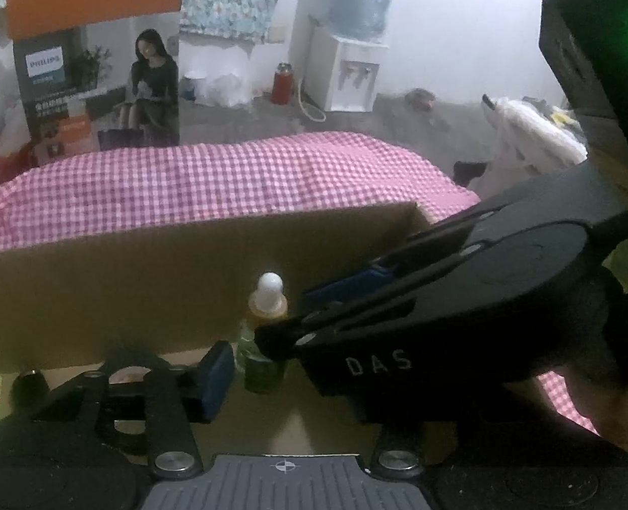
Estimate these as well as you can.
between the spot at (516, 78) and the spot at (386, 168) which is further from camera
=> The spot at (516, 78) sits farther back.
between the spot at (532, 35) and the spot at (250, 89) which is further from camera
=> The spot at (532, 35) sits farther back.
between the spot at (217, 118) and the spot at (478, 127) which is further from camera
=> The spot at (478, 127) sits farther back.
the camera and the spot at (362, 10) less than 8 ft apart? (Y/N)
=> Y
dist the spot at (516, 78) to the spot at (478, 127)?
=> Around 2.0 ft, point to point.
